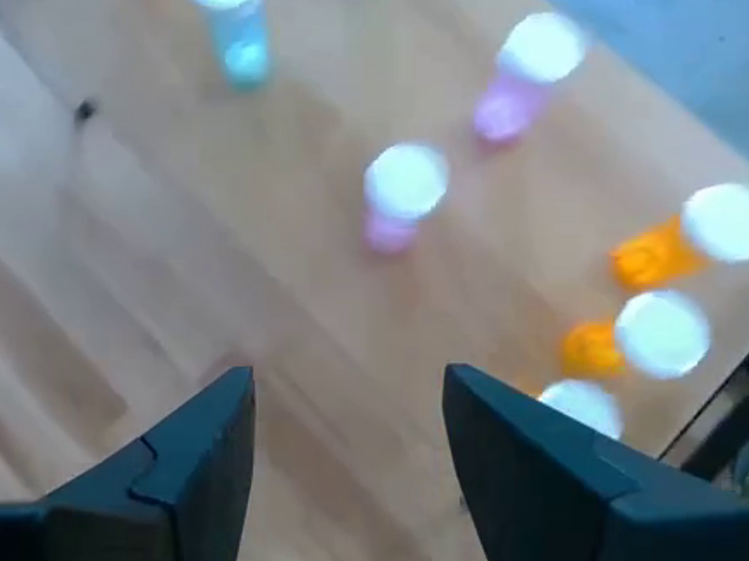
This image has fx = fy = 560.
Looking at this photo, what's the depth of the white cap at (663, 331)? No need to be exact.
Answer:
Close to 18 cm.
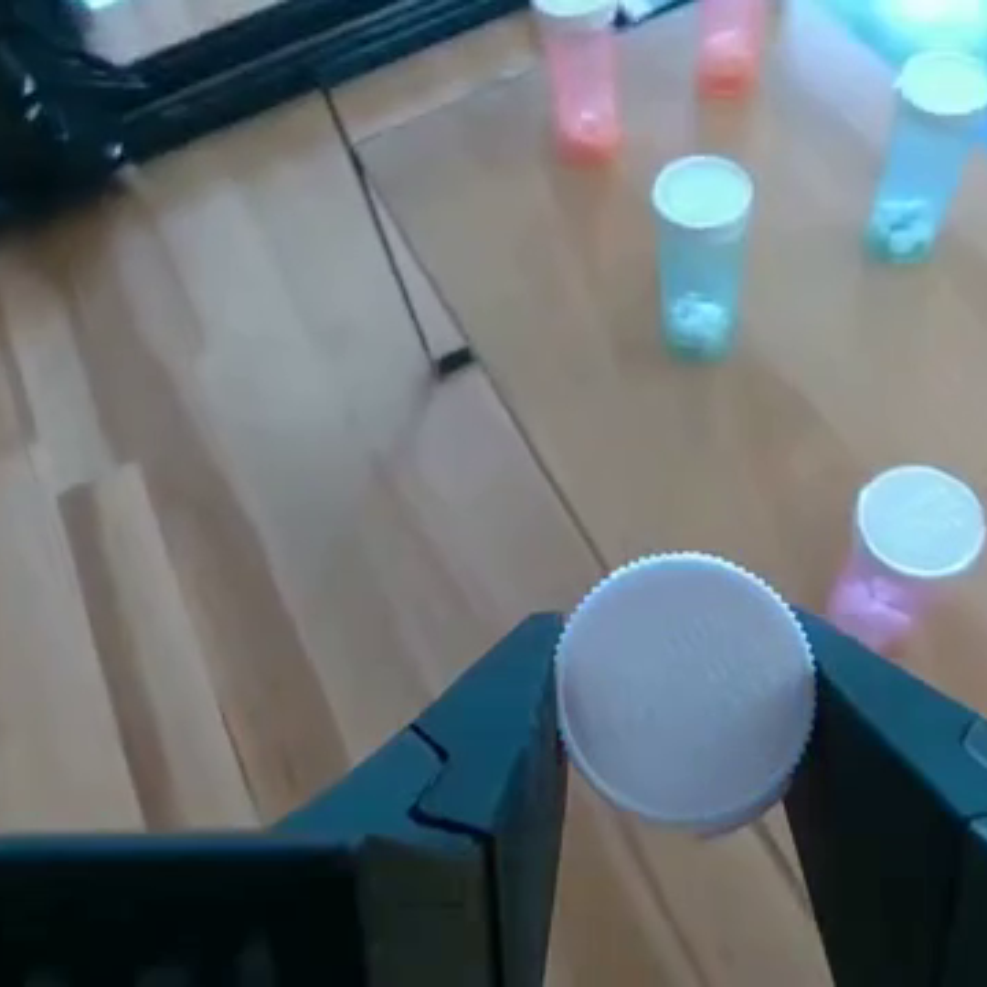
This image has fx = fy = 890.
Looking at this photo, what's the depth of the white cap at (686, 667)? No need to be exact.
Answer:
Close to 9 cm.
